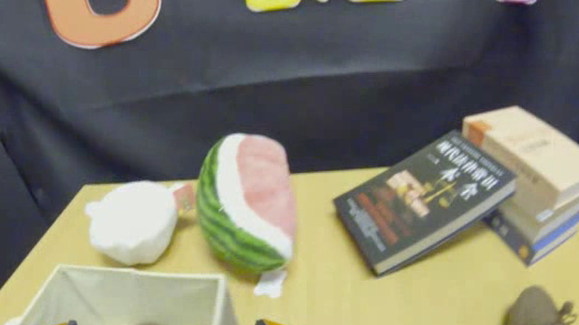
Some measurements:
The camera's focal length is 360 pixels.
- If you stretched a string from the point at (157, 250) straight to the table at (419, 309), how long would it be, in inches? Roughly is fine. Spell it out.
- sixteen inches
- Of the point at (418, 195) and the table at (419, 309), which is a longer way from the camera?
- the point at (418, 195)
- What's the distance between the point at (389, 74) and the point at (418, 195), in inches? Roughly is fine. Spell it out.
- fourteen inches
